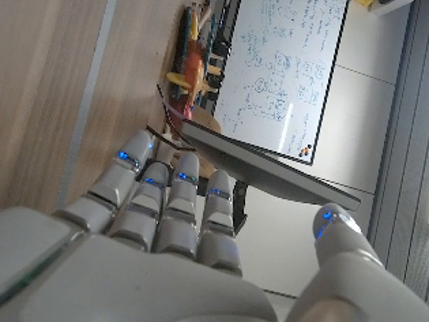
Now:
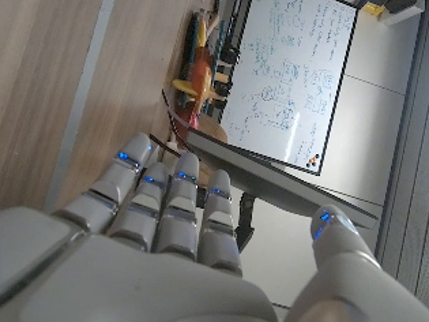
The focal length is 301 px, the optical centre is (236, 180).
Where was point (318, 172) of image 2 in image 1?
[310, 162]
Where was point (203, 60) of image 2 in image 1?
[196, 53]
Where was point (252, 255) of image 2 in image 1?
[243, 240]
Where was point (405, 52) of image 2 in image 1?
[395, 42]
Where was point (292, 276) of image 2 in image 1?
[286, 264]
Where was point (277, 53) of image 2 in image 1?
[269, 45]
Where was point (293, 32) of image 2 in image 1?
[285, 23]
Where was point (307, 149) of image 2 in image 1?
[299, 139]
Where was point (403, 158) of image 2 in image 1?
[393, 147]
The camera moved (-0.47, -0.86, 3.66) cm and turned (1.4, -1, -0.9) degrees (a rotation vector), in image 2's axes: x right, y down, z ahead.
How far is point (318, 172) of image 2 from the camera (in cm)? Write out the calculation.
In image 1: (310, 162)
Lens distortion: small
Without the rotation = (310, 162) rotated by (-1.4, 1, 0.9) degrees = (316, 171)
Parallax in x = 316 - 318 = -2 px, too small to triangulate
Depth by eye ≈ 210.9 cm
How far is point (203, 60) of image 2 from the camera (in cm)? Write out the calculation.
In image 1: (196, 53)
Lens distortion: small, but non-square pixels can throw off triangulation
Depth by eye ≈ 83.1 cm
